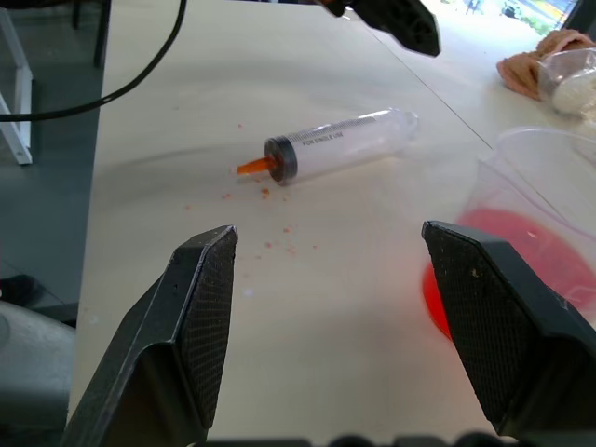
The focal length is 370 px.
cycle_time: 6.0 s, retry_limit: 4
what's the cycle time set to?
The cycle time is set to 6.0 s.

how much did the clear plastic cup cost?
can't tell from a photo

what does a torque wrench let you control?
how tightly a fastener is turned

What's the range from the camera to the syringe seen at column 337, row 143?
0.312 meters.

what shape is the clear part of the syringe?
a cylinder

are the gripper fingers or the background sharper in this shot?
The gripper fingers look sharper, while the far background is blurry.

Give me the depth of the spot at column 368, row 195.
0.311 meters.

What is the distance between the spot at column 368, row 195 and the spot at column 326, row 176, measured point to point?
0.040 meters.

